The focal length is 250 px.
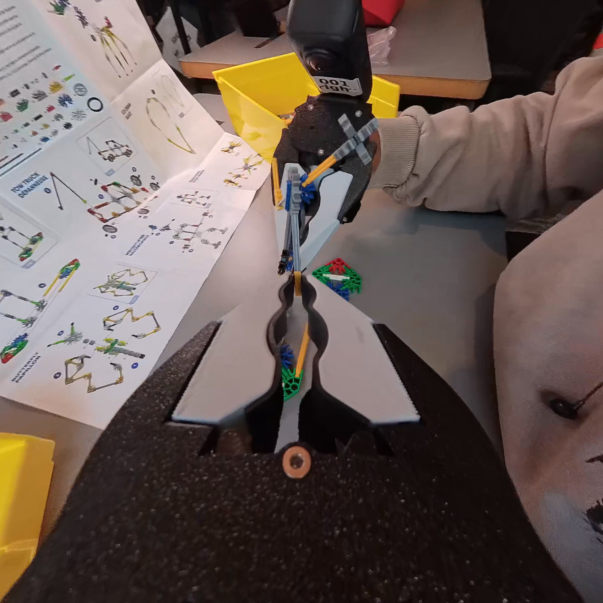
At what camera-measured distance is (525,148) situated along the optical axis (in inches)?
11.81

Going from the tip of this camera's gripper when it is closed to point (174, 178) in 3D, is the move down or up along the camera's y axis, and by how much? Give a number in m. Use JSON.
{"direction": "up", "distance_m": 0.210}

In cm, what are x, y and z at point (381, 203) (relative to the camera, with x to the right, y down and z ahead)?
(12.8, -15.5, 40.3)

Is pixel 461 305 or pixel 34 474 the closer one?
pixel 34 474

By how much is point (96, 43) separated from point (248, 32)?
67.1 centimetres

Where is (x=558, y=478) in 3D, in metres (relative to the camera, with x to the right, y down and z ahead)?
(0.164, 0.113, 0.162)

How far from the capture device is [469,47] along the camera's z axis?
630mm

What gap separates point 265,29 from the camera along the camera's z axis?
0.805 metres

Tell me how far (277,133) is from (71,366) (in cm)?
40.0

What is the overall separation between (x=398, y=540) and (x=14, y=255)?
45.9 cm

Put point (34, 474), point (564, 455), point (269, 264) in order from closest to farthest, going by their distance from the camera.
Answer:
point (564, 455)
point (34, 474)
point (269, 264)

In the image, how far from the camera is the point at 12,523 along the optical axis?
0.163 m

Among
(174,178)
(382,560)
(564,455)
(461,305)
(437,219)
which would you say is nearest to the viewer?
(382,560)

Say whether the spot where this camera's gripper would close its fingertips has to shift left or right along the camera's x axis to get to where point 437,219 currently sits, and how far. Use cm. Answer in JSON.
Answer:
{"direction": "right", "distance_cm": 20.2}

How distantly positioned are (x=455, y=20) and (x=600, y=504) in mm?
1230

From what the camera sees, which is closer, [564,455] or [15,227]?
[564,455]

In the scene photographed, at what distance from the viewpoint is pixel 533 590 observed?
38 mm

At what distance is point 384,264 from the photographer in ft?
1.090

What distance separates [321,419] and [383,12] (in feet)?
3.644

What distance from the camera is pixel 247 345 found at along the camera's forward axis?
0.086 meters

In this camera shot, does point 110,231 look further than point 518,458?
Yes

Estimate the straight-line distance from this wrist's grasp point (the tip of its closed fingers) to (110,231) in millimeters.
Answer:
375

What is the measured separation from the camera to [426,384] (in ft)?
0.240

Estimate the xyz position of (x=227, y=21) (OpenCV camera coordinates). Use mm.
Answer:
(-725, -2747, 2479)

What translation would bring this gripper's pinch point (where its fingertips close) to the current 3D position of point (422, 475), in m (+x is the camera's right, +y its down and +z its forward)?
(0.024, 0.049, -0.102)

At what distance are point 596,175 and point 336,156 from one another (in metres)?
0.293

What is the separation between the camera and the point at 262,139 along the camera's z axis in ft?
1.463
